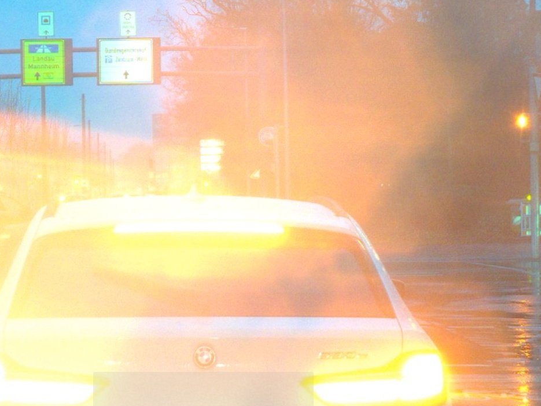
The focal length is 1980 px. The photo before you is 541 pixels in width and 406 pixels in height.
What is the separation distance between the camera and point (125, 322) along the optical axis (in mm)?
6217

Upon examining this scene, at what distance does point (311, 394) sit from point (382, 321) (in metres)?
0.32

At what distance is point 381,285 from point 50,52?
6697 centimetres

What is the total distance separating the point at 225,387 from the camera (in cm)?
621

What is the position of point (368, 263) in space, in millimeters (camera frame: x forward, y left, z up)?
(6253, -307, -187)

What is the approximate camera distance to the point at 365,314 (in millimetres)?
6180

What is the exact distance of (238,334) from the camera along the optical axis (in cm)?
625

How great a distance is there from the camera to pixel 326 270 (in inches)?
247

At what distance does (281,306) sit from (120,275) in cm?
52

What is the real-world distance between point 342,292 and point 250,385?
0.41 m

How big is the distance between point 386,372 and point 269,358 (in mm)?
380

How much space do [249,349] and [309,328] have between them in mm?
208

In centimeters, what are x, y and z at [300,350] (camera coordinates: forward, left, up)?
(622, -9, -46)

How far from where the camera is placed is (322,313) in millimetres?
6240

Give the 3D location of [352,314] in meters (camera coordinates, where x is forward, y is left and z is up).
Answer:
(6.25, -0.26, -0.35)

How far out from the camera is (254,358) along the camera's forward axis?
6193 mm

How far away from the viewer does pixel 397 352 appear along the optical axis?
630 cm

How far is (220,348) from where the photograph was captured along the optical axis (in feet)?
20.4
